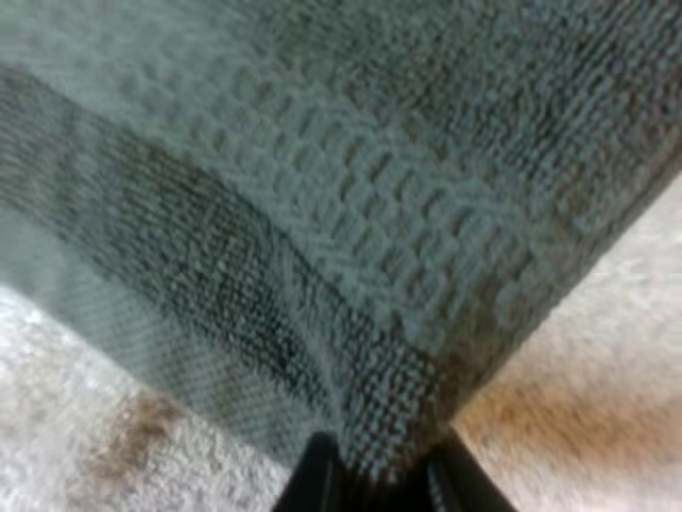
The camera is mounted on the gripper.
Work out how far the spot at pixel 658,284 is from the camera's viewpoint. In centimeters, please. About 13.7 cm.
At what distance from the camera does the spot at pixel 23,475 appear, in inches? About 6.4 in.
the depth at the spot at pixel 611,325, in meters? About 0.140 m.
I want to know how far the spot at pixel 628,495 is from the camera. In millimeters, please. About 148 mm.
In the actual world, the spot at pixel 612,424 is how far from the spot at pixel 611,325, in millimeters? About 23 mm.
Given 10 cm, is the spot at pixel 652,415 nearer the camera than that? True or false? False.
